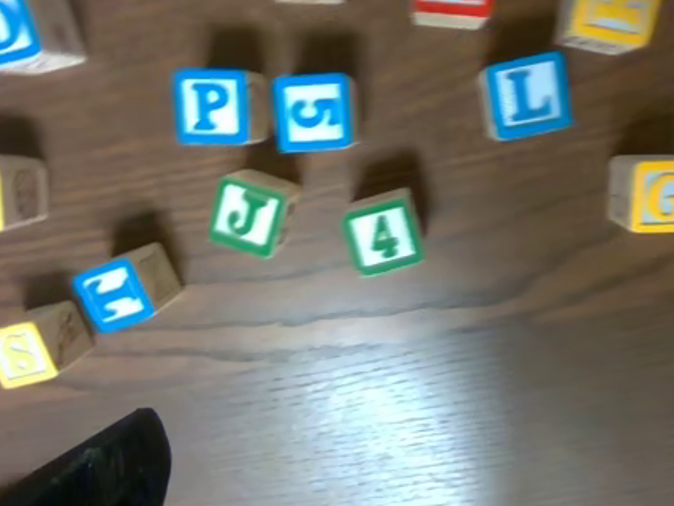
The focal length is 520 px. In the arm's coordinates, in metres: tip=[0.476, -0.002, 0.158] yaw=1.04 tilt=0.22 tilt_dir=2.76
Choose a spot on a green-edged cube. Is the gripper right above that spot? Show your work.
Green-edged cube: pixel (378, 222)
Where the gripper would land: (420, 265)
Offset right in the picture ~ -0.017 m
Offset up in the picture ~ 0.020 m
Picture right, in the arm's axes = (cos(yaw), sin(yaw)) = (cos(1.04), sin(1.04)) = (0.506, 0.862)
Picture up, in the arm's axes = (-sin(yaw), cos(yaw)) = (-0.862, 0.506)
Move = offset right * picture right + offset up * picture up = -0.017 * (0.506, 0.862) + 0.020 * (-0.862, 0.506) = (-0.026, -0.005) m
Goal = tip + move = (0.476, -0.002) + (-0.026, -0.005) = (0.450, -0.007) m
Length of the move = sqrt((-0.026)**2 + (-0.005)**2) = 0.026 m
Lined up (within 0.02 m)? 0.026 >= 0.02, so no
